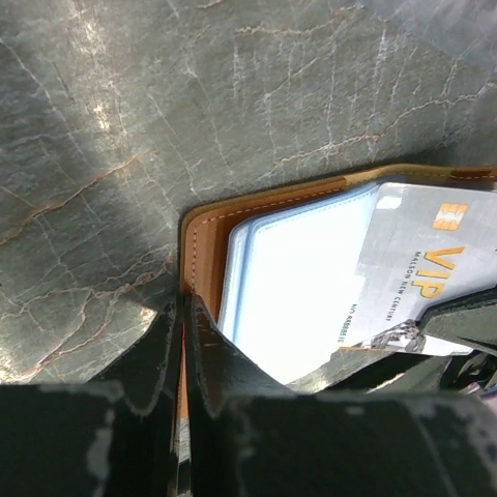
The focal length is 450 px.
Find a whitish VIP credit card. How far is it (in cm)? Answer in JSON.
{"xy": [445, 235], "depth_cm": 15.9}
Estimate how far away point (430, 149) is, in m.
0.164
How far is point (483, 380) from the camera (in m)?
0.344
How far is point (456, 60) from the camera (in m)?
0.143
